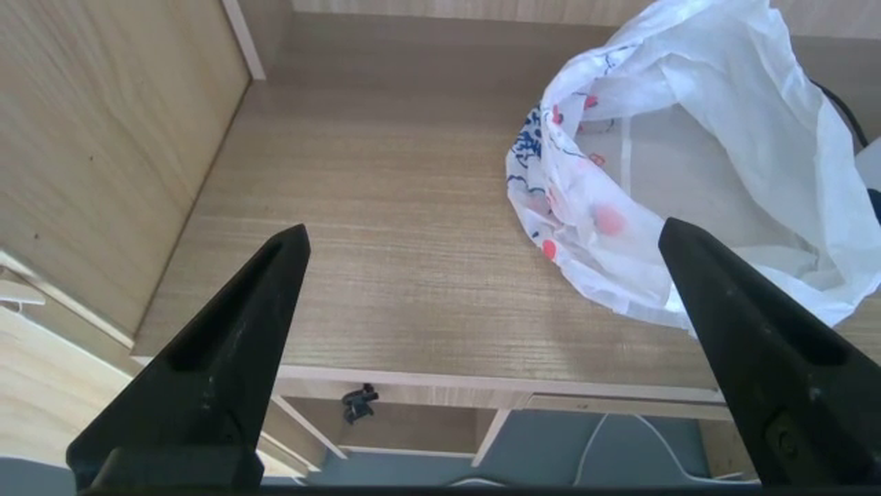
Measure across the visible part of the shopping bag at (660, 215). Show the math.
Real span ≈ 24.2 cm
Opposite edges: (564, 275), (837, 106)
Span in the image = √((837 - 564)² + (275 - 106)²) = 321 px
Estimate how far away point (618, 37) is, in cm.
40.4
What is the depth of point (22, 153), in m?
0.235
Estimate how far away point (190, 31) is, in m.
0.371
